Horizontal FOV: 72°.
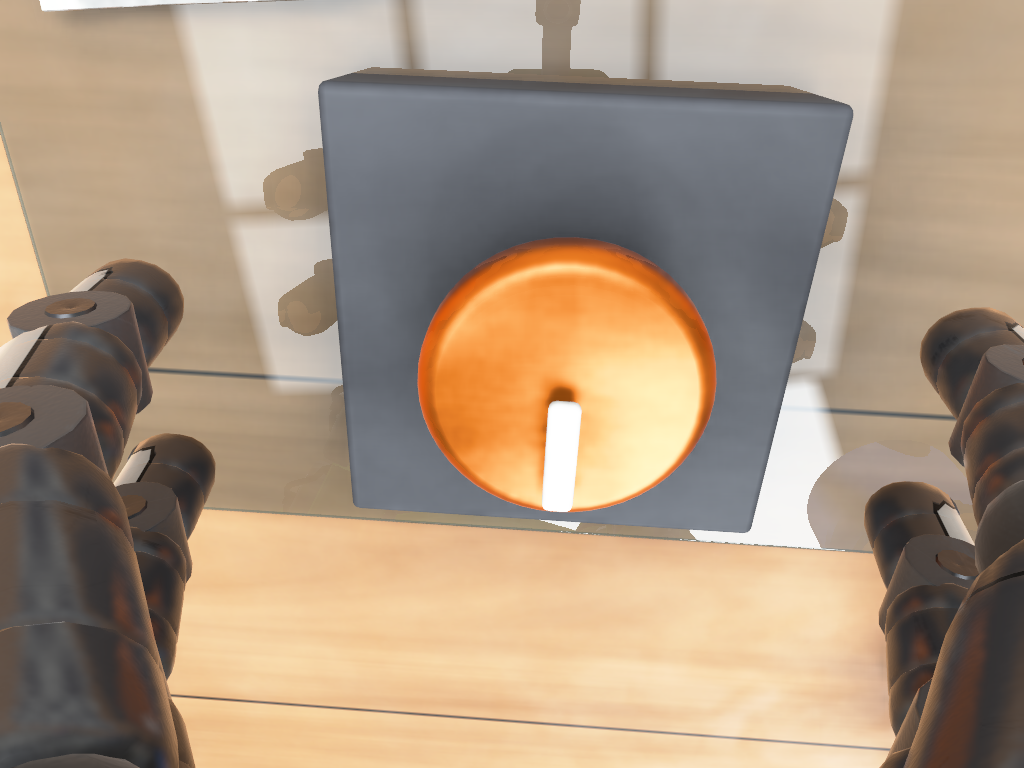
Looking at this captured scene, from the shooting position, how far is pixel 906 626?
0.358ft

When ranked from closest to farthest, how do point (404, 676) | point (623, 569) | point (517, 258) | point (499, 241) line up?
point (517, 258) → point (499, 241) → point (623, 569) → point (404, 676)

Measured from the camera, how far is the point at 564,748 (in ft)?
0.82

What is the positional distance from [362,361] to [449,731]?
0.16 meters

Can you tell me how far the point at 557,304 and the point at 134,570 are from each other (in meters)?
0.08

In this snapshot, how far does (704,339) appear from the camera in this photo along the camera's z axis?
0.12 m

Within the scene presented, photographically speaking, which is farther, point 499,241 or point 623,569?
point 623,569

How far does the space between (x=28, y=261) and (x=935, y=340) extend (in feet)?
0.66

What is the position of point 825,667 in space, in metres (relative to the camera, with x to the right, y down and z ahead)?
(0.100, 0.090, 0.224)

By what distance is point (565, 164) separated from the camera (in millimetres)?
135

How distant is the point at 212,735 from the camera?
0.846ft

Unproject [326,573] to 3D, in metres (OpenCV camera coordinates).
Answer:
(-0.057, 0.059, 0.218)

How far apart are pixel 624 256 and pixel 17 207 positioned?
14.7cm

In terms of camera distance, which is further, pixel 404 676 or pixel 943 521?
pixel 404 676

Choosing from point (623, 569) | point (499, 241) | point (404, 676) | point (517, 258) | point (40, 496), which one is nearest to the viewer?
point (40, 496)

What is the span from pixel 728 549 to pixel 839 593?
38 millimetres

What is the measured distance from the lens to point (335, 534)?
210mm

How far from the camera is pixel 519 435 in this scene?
134 millimetres

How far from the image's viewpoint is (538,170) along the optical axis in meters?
0.14

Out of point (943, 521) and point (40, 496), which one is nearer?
point (40, 496)

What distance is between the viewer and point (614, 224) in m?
0.14

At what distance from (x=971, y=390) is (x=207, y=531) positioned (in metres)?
0.20

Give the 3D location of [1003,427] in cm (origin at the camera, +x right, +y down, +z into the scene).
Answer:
(6.2, 0.5, 8.9)
